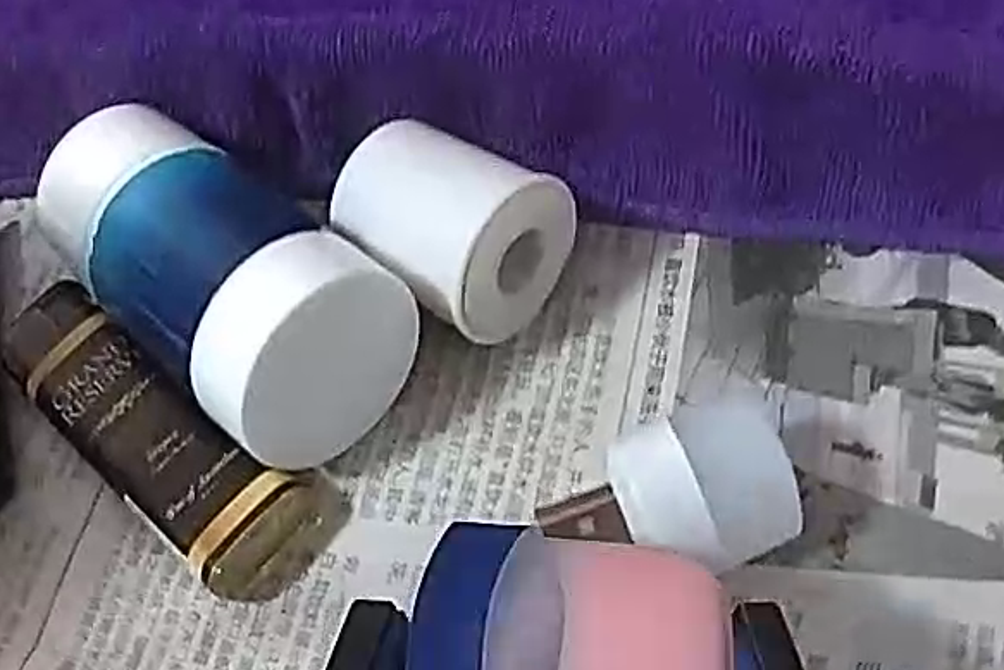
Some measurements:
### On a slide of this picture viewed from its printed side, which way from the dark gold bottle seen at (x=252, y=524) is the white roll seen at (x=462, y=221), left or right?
Right

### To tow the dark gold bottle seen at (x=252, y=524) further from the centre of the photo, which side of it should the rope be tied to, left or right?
Left

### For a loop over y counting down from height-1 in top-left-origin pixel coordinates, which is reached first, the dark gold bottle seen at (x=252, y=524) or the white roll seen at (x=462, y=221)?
The dark gold bottle

